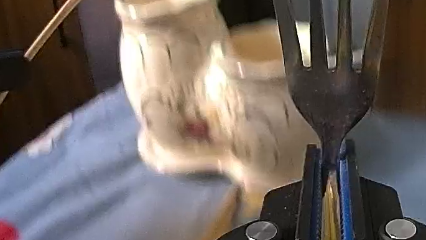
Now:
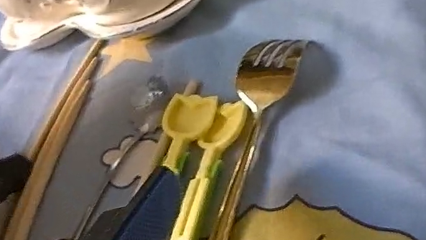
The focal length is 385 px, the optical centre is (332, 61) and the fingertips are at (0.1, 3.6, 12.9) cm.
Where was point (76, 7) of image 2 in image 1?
[227, 156]
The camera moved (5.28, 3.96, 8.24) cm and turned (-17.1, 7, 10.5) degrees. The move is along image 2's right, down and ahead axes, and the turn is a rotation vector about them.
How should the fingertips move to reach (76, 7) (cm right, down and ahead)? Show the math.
In image 1: (227, 156)
Lens distortion: too large to triangulate
Estimated depth ≈ 20.4 cm
Right of the camera ≈ -16.3 cm
Down from the camera ≈ -3.5 cm
Offset = (right, down, depth) - fingertips = (-16.3, -3.5, 20.4) - (0.1, 3.6, 12.9) = (-16.4, -7.1, 7.5) cm
Would the fingertips close on that exact spot? no
